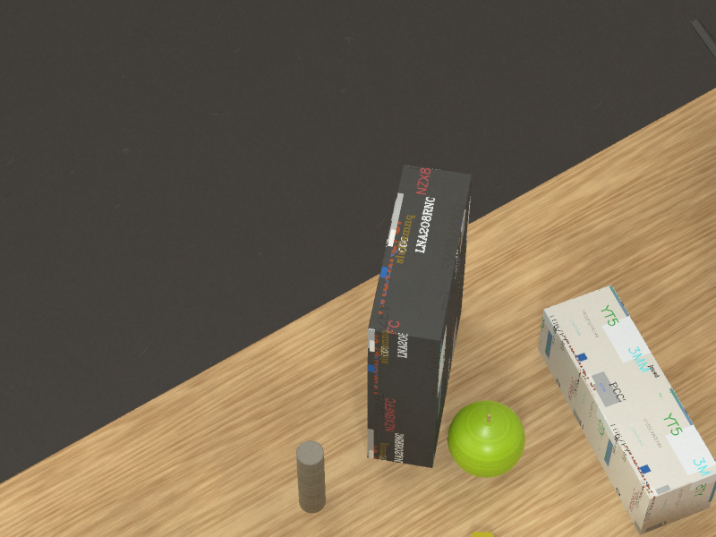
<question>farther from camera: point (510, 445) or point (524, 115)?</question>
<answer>point (524, 115)</answer>
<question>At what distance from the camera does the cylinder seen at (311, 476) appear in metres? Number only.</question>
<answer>1.54</answer>
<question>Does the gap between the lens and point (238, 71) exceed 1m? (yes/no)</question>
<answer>yes</answer>
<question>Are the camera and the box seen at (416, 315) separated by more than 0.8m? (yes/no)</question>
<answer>yes</answer>
